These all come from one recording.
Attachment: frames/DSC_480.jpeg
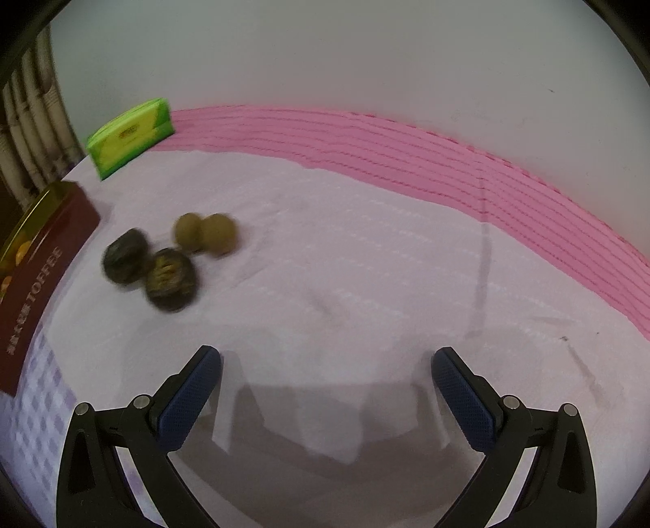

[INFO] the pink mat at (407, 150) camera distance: 22.0 cm
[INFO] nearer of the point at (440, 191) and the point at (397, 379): the point at (397, 379)
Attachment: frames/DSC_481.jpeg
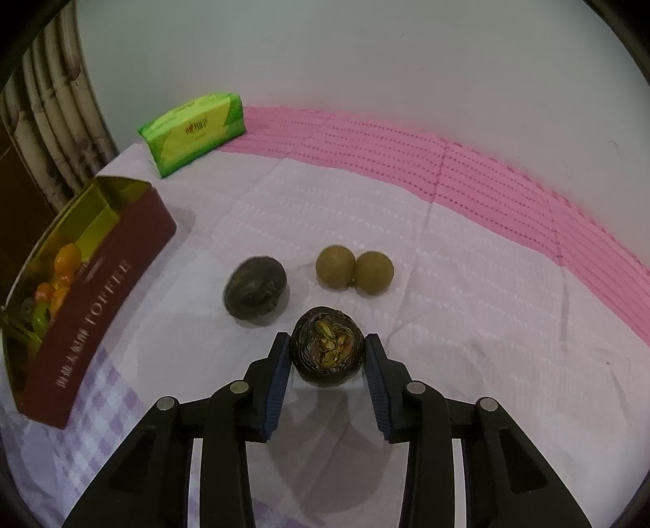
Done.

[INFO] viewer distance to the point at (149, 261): 17.3 cm
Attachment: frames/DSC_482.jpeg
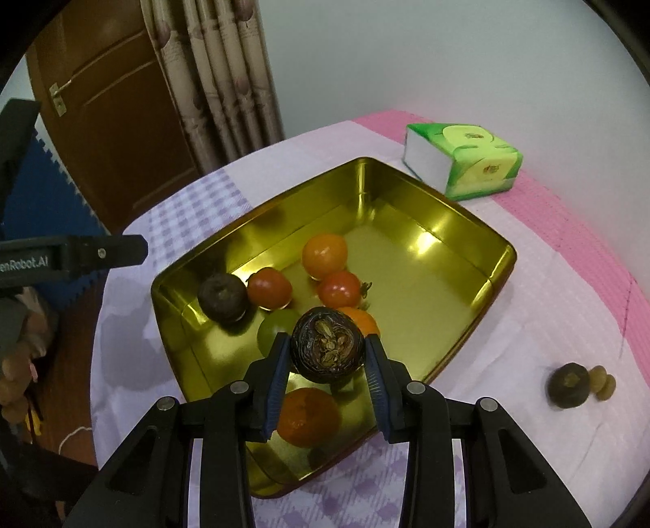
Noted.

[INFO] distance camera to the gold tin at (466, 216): 17.9 cm
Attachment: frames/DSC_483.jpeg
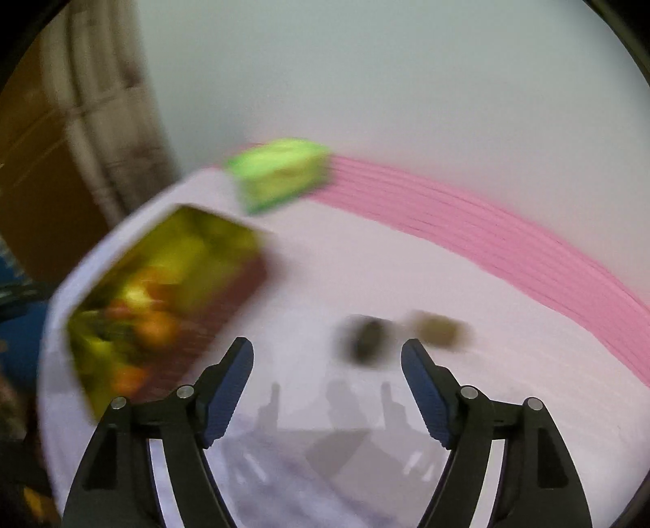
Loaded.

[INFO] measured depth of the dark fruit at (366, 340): 17.2 cm
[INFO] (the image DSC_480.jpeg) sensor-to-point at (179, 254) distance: 12.7 cm
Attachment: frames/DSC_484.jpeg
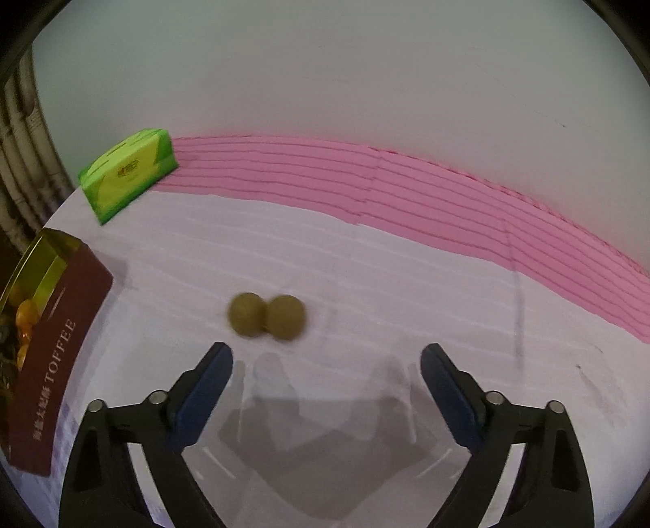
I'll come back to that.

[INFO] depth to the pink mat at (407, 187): 23.6 cm
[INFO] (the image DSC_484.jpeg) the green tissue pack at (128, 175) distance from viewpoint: 21.8 cm
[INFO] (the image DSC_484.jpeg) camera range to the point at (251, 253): 18.5 cm
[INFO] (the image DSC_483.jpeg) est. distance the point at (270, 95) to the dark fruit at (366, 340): 51.0 cm
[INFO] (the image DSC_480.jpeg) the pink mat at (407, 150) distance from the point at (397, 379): 21.3 cm
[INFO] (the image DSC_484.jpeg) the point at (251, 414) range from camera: 11.8 cm
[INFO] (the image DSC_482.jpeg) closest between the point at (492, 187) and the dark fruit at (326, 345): the dark fruit at (326, 345)
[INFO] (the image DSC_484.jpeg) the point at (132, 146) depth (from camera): 20.9 cm
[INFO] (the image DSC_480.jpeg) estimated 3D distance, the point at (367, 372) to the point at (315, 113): 29.9 cm
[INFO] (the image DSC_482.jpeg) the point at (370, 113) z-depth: 54.3 cm
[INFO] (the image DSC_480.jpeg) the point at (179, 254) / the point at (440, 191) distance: 19.7 cm
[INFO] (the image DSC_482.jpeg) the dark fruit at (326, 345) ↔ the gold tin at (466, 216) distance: 15.7 cm
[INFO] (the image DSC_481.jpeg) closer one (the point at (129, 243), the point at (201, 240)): the point at (129, 243)
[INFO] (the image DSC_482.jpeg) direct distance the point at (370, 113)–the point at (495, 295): 59.4 cm
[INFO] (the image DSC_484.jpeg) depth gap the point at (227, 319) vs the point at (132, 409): 9.8 cm
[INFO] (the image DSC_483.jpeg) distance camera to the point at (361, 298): 22.8 cm
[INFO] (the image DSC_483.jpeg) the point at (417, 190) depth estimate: 34.0 cm
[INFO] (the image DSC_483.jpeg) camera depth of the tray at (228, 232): 26.1 cm
